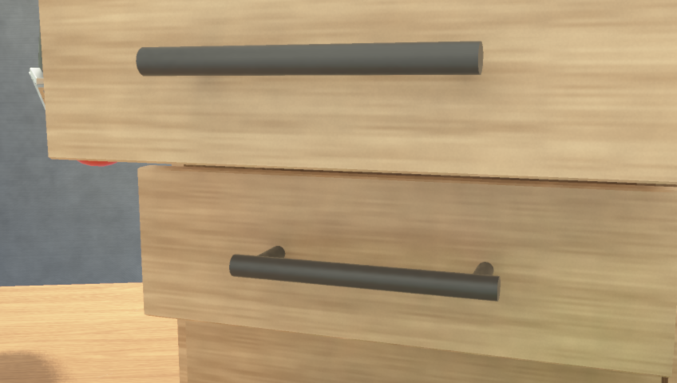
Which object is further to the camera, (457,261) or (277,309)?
(277,309)

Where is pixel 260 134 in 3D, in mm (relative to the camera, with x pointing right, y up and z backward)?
(-32, 23, -302)

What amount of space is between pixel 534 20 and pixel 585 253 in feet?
0.399

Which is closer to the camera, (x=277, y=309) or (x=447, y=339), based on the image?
(x=447, y=339)

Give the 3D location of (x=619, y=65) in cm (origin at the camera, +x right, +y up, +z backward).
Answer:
(9.6, 4.3, -25.3)

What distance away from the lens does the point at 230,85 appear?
30.3cm

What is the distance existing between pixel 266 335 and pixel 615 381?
7.72 inches

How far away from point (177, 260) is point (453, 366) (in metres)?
0.162

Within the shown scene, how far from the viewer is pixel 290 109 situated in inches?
11.64

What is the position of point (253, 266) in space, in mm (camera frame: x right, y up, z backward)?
(-40, -36, -350)

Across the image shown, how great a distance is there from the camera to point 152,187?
0.403 metres

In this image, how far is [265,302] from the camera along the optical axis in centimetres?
39.1

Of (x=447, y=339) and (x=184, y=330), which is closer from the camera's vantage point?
(x=447, y=339)

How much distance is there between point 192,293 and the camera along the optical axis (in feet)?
1.327

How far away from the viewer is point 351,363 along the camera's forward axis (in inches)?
16.82

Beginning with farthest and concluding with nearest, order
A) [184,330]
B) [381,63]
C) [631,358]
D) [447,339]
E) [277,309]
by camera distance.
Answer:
[184,330] > [277,309] > [447,339] > [631,358] > [381,63]

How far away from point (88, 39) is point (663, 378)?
34.2 cm

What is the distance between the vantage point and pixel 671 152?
9.92 inches

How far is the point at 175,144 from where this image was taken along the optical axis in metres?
0.315

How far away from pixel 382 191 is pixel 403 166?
77 mm

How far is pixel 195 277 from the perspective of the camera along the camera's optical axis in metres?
0.403

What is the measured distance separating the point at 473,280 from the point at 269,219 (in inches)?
4.60

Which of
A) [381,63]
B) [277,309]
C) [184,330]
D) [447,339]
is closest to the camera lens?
[381,63]
